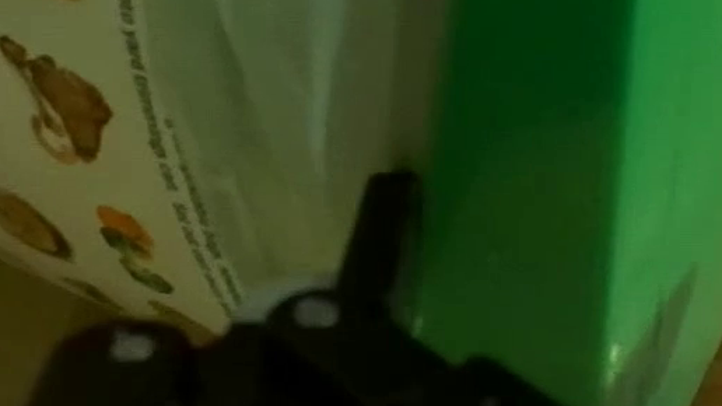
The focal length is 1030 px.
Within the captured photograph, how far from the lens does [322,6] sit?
5.60 inches

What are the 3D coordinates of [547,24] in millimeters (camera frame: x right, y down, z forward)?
(24, -23, 127)

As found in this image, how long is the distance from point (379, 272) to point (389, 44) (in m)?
0.03

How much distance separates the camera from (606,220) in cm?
13.8

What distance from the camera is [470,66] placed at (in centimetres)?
13.5

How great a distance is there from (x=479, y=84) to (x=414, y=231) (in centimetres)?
2.5

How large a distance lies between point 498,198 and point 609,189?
0.02m

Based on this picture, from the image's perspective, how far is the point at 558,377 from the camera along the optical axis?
6.00 inches

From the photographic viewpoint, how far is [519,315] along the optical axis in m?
0.15

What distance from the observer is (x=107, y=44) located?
18.4 cm

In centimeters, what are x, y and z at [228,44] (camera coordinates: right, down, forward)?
(-2.0, -2.5, 16.1)

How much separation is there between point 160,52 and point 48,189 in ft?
0.23

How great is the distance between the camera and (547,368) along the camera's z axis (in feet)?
0.50

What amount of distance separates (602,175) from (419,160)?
0.03 meters

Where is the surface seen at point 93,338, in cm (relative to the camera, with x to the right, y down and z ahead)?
(-2.7, 1.4, 11.3)

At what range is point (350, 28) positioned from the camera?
0.14 m

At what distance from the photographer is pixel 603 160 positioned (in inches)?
5.24
